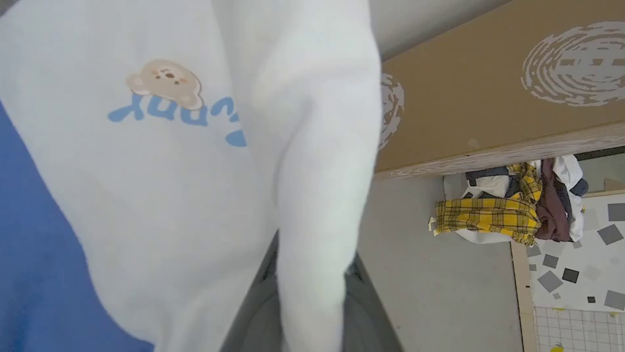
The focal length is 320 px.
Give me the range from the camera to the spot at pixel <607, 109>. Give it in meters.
0.473 m.
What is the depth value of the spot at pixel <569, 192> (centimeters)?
93.8 cm.
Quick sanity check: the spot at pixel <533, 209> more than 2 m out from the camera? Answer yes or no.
No.
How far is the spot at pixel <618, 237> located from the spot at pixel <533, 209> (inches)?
27.6 in.
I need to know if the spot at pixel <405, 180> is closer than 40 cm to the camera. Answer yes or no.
No.
